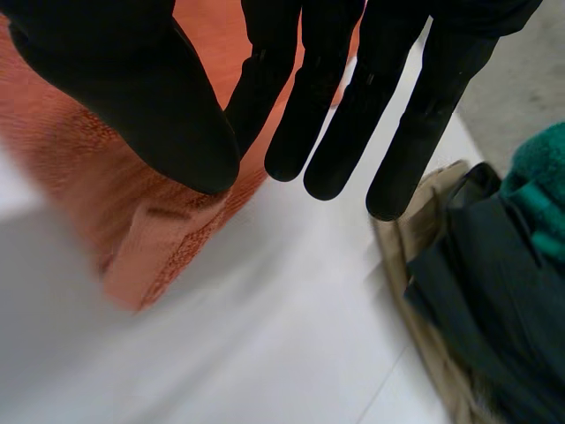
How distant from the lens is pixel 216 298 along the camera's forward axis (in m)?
0.212

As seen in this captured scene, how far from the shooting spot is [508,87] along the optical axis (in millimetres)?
566

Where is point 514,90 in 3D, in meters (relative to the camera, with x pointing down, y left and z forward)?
(-0.194, -0.383, 0.562)

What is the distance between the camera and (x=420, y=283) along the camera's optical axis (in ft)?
0.843

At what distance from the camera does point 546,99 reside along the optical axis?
540mm

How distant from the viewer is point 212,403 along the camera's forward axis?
7.49 inches

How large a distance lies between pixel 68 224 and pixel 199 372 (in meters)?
0.105

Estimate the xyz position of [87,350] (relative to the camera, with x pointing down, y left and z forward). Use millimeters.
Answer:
(69, 93, 168)

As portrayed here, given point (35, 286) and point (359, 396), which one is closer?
point (35, 286)

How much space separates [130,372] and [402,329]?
22.6 cm

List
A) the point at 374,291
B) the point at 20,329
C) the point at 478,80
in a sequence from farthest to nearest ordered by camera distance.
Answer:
the point at 478,80 → the point at 374,291 → the point at 20,329

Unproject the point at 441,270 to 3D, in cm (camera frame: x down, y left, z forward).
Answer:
(4.4, -11.6, 24.7)

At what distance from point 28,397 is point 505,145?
0.700 m

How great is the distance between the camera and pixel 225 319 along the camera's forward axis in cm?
21.1

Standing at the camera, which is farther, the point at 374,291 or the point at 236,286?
the point at 374,291

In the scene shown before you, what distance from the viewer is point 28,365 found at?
0.155m

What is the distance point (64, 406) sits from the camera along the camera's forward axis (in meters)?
0.157

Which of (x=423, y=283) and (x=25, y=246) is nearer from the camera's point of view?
(x=25, y=246)

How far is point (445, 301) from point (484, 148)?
1.573 feet

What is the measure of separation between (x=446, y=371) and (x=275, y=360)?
6.83 inches

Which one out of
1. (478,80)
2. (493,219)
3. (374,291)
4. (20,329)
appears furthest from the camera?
(478,80)

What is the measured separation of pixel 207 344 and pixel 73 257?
0.283 feet

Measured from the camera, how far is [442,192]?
0.320 metres
